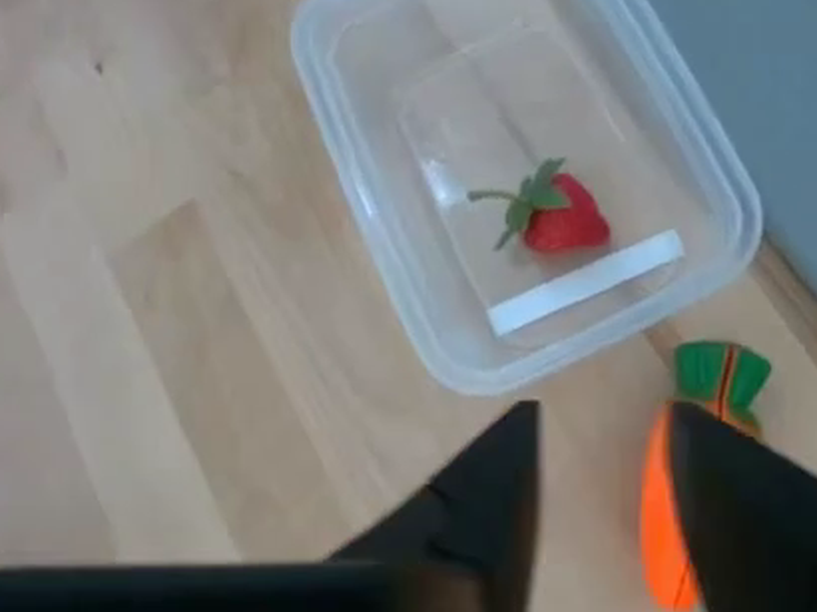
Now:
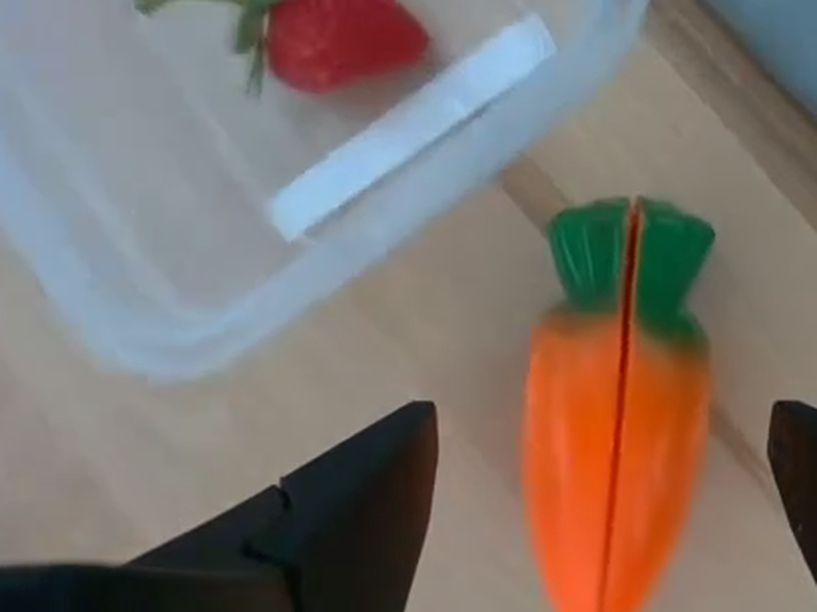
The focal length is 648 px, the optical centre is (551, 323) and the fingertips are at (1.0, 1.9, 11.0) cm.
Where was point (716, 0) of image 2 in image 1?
[789, 255]
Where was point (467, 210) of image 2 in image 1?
[621, 343]
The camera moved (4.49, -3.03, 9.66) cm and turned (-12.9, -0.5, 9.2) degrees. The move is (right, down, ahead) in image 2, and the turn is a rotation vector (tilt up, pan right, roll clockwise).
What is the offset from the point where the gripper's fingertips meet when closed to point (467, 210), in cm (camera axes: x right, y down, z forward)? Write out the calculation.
Same point in image 1: (621, 343)
Lens distortion: small
Without the rotation = (621, 343) rotated by (12.9, 0.5, -9.2) degrees = (619, 184)
Disparity in x = 619 - 467 = 152 px
Pixels from centre = 619 - 551 = 68 px
Depth = (focal length · move right - pixels from centre · move ahead) / disparity = (648 · 4.49 - 68 · 9.66) / 152 = (2909.52 - 656.88) / 152 = 2252.64 / 152 = 14.8 cm
Right of the camera = (x - centre x) · depth / focal length = (467 - 551) · 14.8 / 648 = -1.9 cm
Down from the camera = (y - centre y) · depth / focal length = (210 - 323) · 14.8 / 648 = -2.6 cm
Offset = (right, down, depth) - fingertips = (-1.9, -2.6, 14.8) - (1.0, 1.9, 11.0) = (-2.9, -4.5, 3.8) cm
Between the fingers? no
